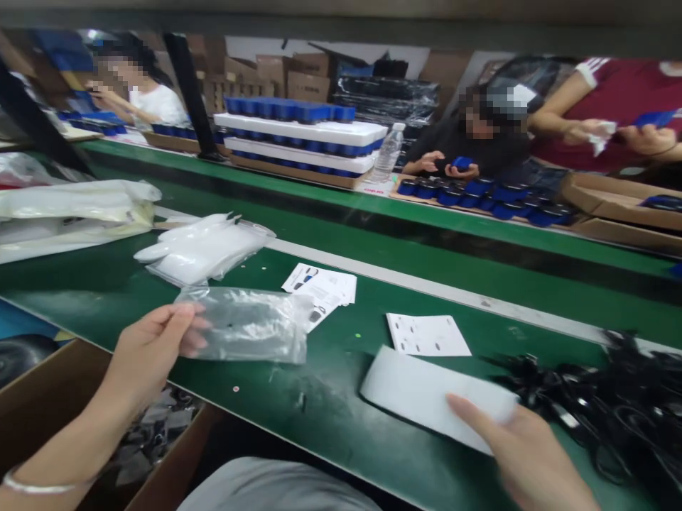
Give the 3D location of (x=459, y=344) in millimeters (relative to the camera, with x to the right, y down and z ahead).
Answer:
(166, 167, 334)

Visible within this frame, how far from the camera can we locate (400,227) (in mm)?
1106

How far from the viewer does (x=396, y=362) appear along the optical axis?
0.837 ft

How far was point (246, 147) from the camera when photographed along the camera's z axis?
0.748 m

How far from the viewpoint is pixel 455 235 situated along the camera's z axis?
1221mm

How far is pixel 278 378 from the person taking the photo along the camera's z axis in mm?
267

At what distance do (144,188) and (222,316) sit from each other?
0.476 m

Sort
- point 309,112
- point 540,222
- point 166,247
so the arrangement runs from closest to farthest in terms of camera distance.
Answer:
point 166,247
point 309,112
point 540,222

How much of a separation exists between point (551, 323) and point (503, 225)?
42.2 centimetres

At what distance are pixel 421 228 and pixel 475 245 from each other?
35.4 cm

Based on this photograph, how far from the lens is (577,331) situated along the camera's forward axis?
40.0 centimetres

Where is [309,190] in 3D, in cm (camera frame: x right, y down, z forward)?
(-10.8, -28.8, 74.1)

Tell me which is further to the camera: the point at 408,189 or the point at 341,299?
the point at 408,189

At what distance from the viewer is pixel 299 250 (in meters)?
0.465

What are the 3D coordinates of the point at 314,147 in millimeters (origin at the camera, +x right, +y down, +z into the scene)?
(-86, -455, 700)

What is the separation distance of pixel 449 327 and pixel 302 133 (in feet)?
2.380

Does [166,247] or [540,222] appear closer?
[166,247]

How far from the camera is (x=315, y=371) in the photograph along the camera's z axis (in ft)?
0.914

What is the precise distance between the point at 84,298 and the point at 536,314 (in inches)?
29.04

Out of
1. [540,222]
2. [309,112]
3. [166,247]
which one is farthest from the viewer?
[540,222]

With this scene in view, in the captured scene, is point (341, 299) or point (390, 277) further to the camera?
point (390, 277)

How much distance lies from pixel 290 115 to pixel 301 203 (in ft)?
1.326

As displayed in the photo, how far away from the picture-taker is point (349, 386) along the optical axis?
0.276 metres
